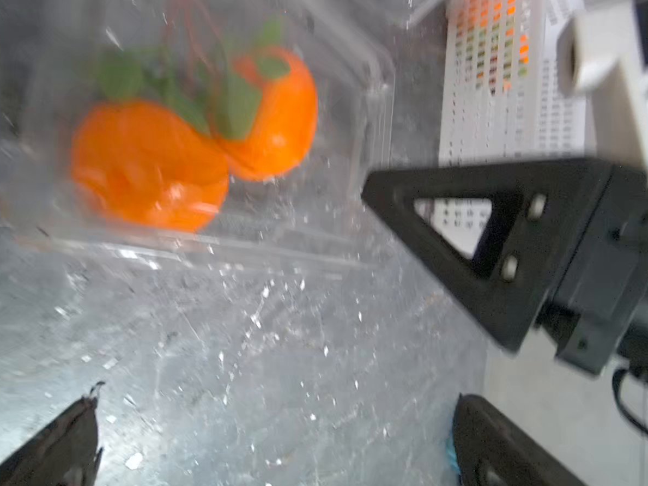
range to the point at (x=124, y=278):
17 centimeters
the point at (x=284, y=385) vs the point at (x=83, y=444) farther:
the point at (x=284, y=385)
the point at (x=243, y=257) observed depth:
23 centimeters
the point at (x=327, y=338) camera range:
30 centimeters
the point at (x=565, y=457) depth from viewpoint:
62 centimeters
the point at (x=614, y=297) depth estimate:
13 centimeters
